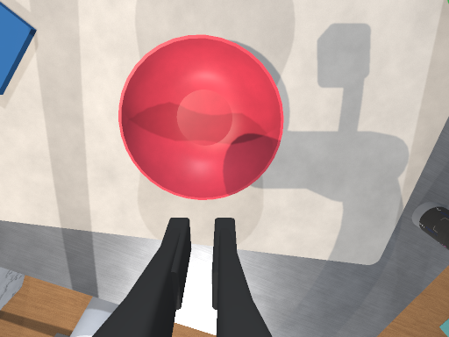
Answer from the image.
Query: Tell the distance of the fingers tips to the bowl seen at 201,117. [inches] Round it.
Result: 9
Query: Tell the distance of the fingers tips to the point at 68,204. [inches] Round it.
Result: 13
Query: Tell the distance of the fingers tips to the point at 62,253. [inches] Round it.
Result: 15
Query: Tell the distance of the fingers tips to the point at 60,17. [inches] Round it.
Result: 12
